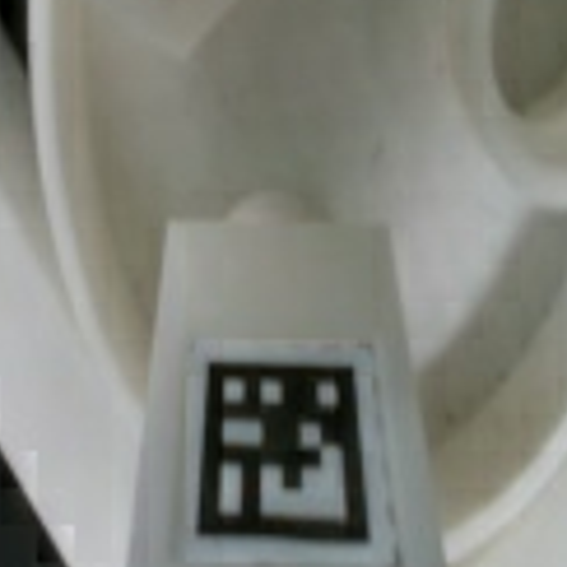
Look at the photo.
How far does point 206,48 lie from the point of view of this shot, in cm? A rough figure will do. Write numbers in words.
Fourteen centimetres
How far does point 164,169 lie from the point of view of this shot, in cm? A rough figure will do. Write numbers in words.
Fourteen centimetres
How far does point 490,490 lie from the point of view of this shot, in cm? A rough figure will do. Write numbers in words.
Thirteen centimetres
